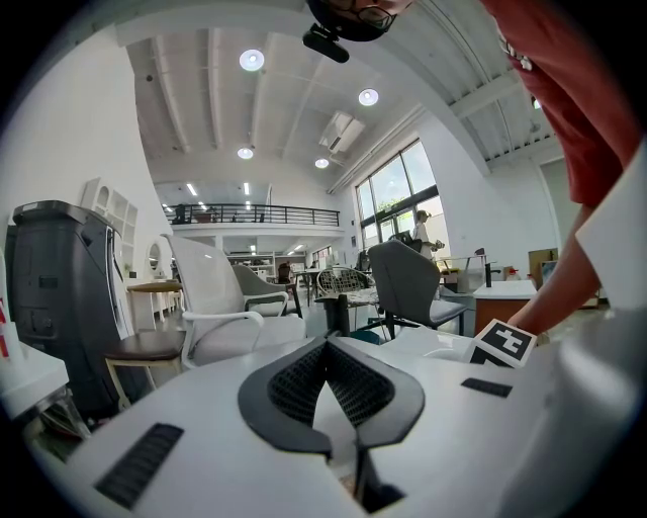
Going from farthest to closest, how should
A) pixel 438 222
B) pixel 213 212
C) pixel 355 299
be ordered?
1. pixel 213 212
2. pixel 438 222
3. pixel 355 299

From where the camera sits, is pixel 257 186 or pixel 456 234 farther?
pixel 257 186

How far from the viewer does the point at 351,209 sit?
5598mm

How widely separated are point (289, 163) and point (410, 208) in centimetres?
440.3

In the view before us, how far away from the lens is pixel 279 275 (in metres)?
4.609

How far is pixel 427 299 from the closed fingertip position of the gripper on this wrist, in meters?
0.634

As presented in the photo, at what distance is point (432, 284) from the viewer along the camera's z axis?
21.40 inches

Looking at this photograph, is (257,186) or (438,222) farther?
(257,186)

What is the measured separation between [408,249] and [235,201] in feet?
19.381

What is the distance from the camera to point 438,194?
2948 millimetres

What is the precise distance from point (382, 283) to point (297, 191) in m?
5.537

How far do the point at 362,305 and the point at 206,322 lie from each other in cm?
86.0

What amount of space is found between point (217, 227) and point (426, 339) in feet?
18.519

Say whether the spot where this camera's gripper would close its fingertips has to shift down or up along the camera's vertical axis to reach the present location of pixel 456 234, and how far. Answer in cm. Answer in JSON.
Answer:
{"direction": "up", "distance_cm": 62.0}

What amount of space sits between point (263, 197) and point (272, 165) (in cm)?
121.1

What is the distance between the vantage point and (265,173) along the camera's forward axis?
15.542ft

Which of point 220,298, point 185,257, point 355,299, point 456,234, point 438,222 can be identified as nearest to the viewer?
point 185,257

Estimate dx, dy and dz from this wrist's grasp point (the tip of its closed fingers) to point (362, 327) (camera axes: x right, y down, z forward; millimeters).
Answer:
(389, 570, 1254)

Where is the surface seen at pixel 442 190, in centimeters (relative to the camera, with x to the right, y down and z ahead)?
(261.2, -153.4, 260.3)

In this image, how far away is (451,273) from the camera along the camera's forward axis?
2.612 metres

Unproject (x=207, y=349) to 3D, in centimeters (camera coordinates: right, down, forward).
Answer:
(-39.1, 30.4, 41.5)

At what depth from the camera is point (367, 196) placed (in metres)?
5.147

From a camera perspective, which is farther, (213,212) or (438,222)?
(213,212)

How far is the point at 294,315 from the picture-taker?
3.449 ft

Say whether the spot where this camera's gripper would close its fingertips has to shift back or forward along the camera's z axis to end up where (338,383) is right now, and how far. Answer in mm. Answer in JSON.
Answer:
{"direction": "back", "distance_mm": 24}

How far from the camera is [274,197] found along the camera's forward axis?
5.125 meters

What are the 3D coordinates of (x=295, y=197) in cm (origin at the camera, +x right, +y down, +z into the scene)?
(-94.1, -241.4, 545.1)
